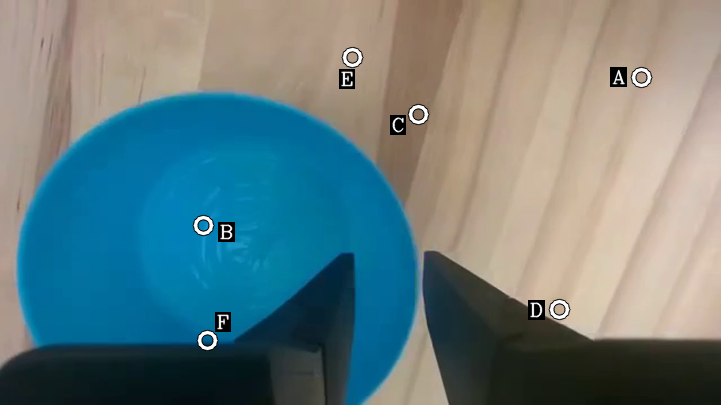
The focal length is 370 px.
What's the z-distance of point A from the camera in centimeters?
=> 15.5 cm.
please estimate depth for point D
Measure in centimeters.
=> 17.6 cm.
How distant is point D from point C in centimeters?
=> 11.8 cm.
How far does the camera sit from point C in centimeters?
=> 15.0 cm.
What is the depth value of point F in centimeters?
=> 15.4 cm.
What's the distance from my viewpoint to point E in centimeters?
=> 14.3 cm.
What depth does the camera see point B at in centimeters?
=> 14.7 cm.
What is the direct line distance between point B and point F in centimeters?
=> 4.9 cm.
